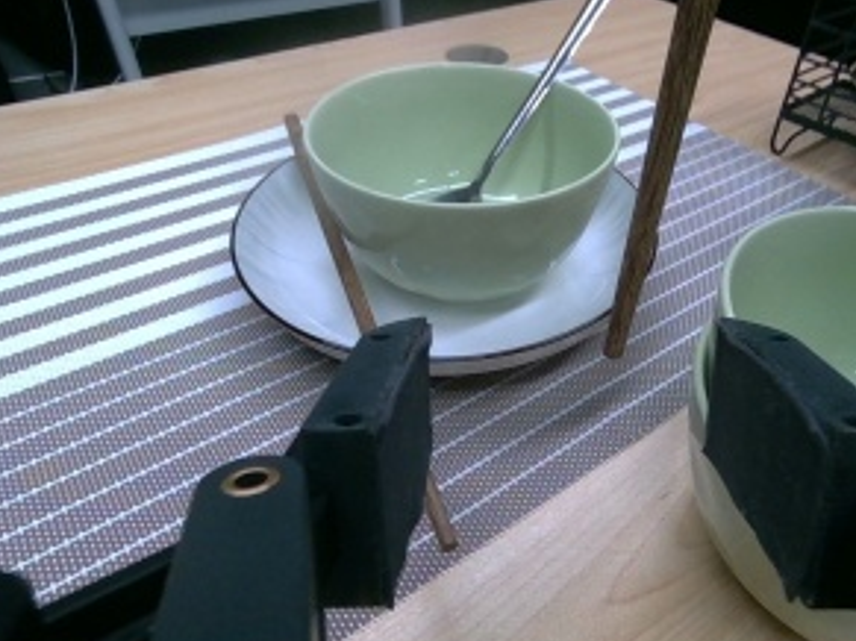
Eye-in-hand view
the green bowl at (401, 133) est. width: 0.100 m.
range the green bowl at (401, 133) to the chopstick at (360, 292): 0.098 m.
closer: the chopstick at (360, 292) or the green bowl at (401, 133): The chopstick.
